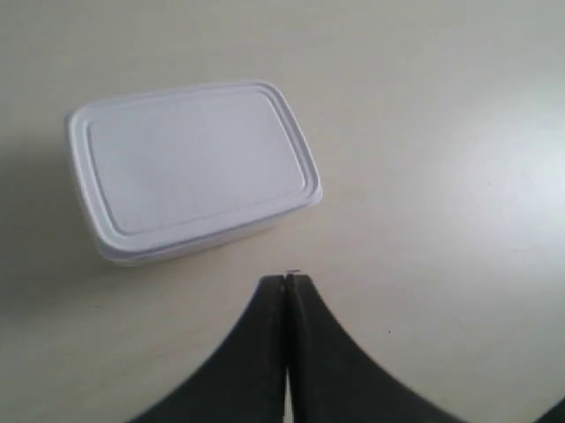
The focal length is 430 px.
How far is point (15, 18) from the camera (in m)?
0.42
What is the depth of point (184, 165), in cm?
34.1
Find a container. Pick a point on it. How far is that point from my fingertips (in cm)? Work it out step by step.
Where the fingertips would meet: at (286, 307), depth ≈ 12.0 cm
Container: at (190, 168), depth ≈ 34.1 cm
Forward = object depth - fingertip depth = 34.1 - 12.0 = 22.1 cm
Right of the fingertips ≈ -7.3 cm
Down from the fingertips ≈ -5.0 cm
Total distance = sqrt(forward^2 + right^2 + down^2) = sqrt(22.1^2 + (-7.3)^2 + (-5.0)^2) = 23.8 cm
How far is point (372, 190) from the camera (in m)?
0.46
